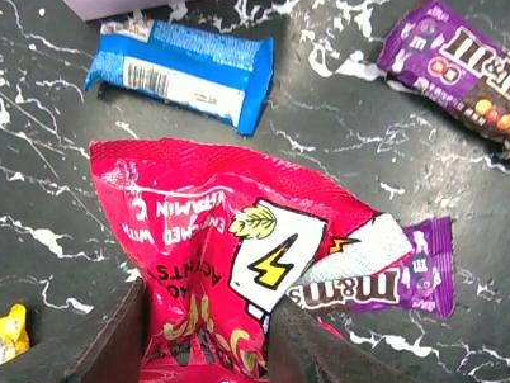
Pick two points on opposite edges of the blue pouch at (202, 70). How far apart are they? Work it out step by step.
Real size ≈ 11.4 cm
Edges: (100, 41), (268, 89)
Size in pixels = √((268 - 100)² + (89 - 41)²) = 175 px
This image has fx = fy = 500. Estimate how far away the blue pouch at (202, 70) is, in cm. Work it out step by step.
Distance = focal length × real size / size in pixels = 500 × 11.4 / 175 = 32.6 cm
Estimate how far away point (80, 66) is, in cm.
36.1
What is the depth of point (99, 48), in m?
0.330
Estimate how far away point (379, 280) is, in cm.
30.8
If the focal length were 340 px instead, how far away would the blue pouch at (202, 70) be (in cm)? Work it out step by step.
Distance = focal length × real size / size in pixels = 340 × 11.4 / 175 = 22.1 cm
